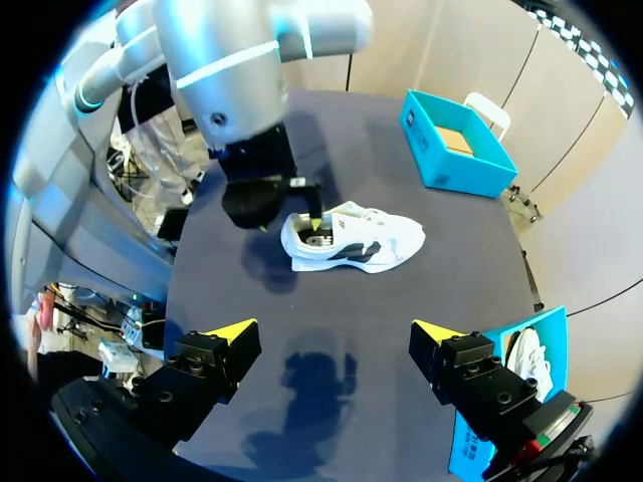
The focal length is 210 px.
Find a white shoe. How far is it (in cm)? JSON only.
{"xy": [354, 242], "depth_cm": 35.2}
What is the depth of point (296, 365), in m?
0.343
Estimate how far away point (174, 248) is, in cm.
89.1
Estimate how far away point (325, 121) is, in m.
0.647
